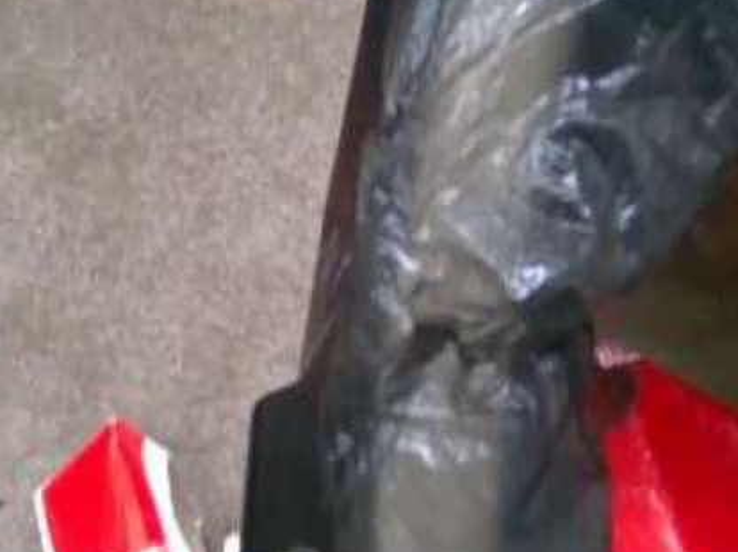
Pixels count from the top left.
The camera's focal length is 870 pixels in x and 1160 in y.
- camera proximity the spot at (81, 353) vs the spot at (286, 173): the spot at (81, 353)
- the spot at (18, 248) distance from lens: 54.9 centimetres
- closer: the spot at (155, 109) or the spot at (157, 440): the spot at (157, 440)
